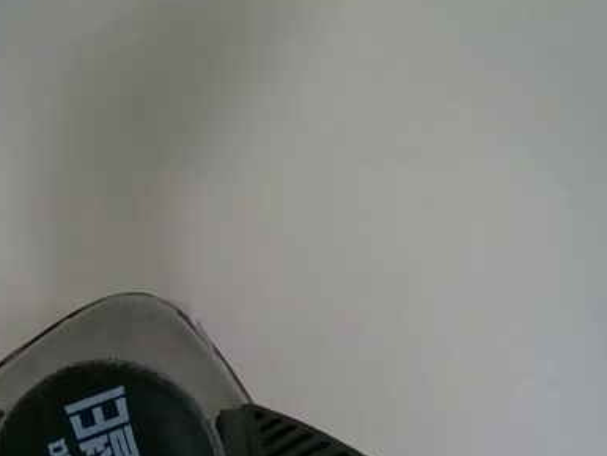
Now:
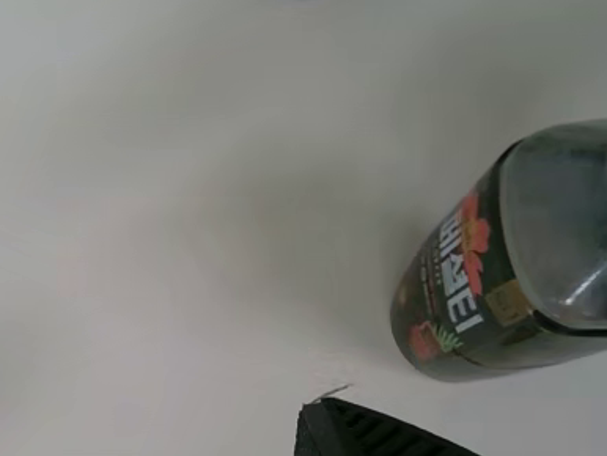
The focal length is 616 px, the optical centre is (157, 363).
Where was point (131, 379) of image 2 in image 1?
out of view
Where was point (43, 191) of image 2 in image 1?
out of view
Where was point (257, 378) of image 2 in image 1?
out of view
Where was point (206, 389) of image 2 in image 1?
out of view
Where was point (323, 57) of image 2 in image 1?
out of view
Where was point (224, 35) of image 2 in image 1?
out of view
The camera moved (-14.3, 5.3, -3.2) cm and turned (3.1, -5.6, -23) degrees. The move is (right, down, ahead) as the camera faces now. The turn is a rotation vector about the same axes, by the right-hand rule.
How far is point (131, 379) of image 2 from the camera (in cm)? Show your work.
Match in image 1: out of view, so can't triangulate
Estimated depth ≈ 30.0 cm
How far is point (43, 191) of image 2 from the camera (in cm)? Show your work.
Match in image 1: out of view, so can't triangulate
Estimated depth ≈ 31.9 cm
